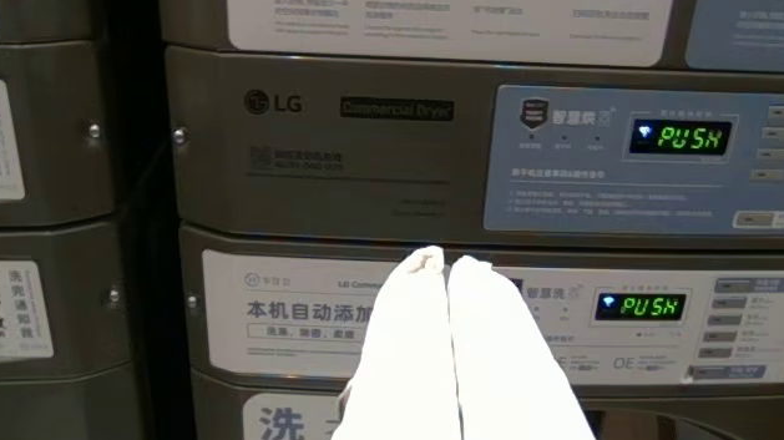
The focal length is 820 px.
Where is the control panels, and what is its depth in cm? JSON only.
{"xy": [682, 160], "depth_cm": 57.4}
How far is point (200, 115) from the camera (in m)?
0.566
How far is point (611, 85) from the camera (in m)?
0.547
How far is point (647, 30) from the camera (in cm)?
52.9
